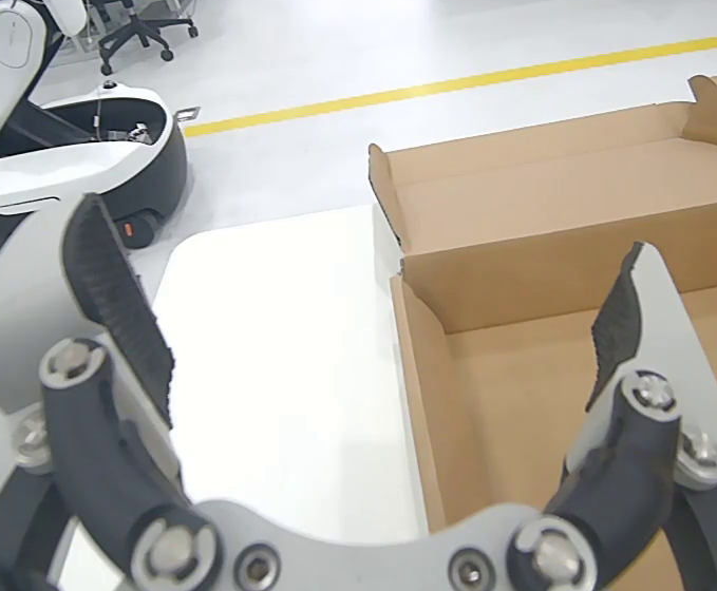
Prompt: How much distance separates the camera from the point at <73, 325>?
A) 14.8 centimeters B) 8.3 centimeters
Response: B)

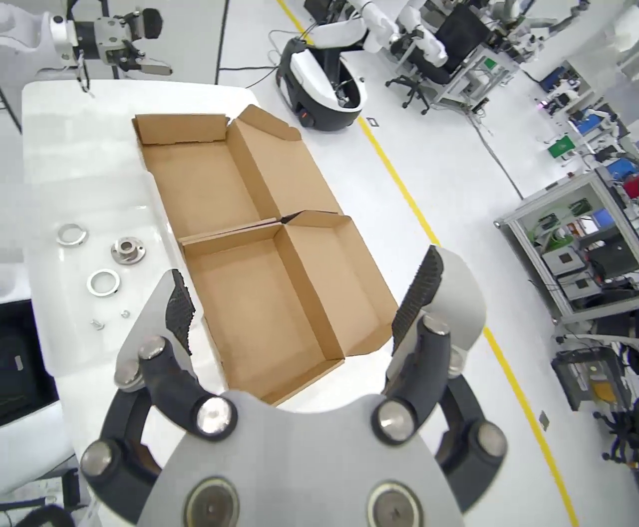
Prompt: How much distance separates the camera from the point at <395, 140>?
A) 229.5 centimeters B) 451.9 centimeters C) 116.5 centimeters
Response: A)

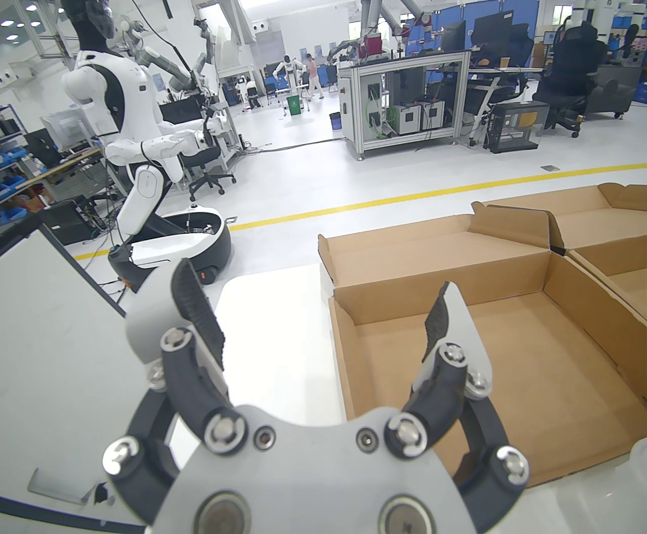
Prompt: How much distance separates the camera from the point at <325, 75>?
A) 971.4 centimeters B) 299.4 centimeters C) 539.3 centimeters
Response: C)

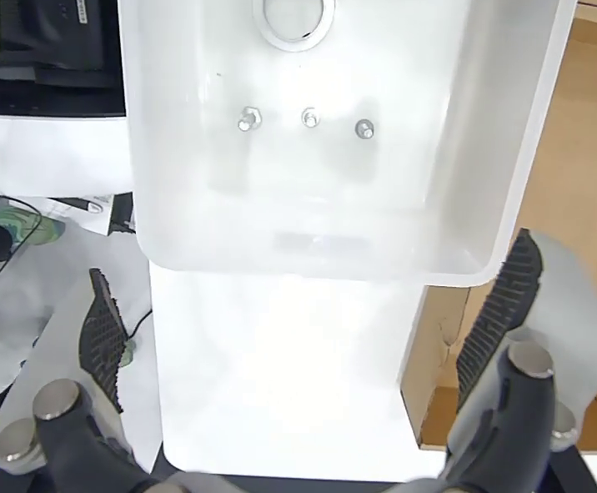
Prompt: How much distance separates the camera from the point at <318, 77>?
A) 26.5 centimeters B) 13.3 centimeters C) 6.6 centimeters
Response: A)

